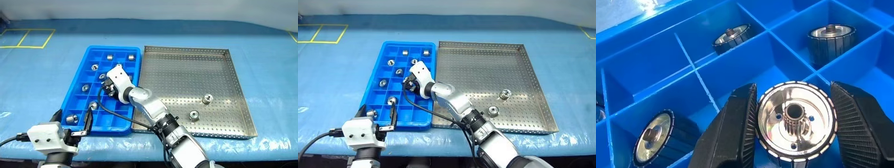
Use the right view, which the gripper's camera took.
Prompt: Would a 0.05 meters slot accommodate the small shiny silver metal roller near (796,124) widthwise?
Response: Yes.

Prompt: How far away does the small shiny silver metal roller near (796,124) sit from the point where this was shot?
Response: 92 millimeters.

